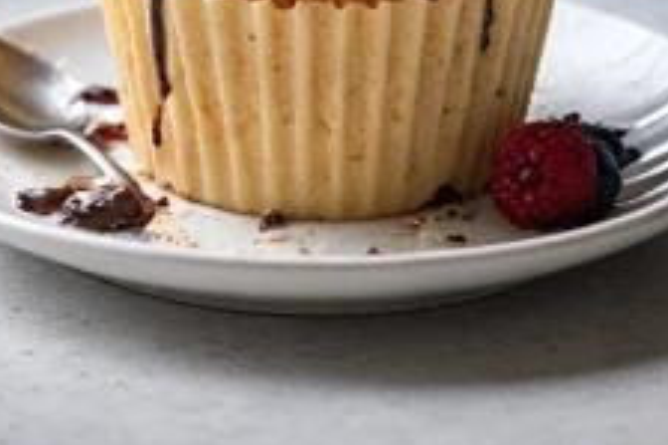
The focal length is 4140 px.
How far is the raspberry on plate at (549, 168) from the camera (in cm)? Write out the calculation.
Opposite edges: (543, 120), (543, 229)
True size ≈ 2.1 cm
Apparent size = 229 - 120 = 109 px
Distance from the camera = focal length × true size / apparent size = 4140 × 2.1 / 109 = 79.8 cm
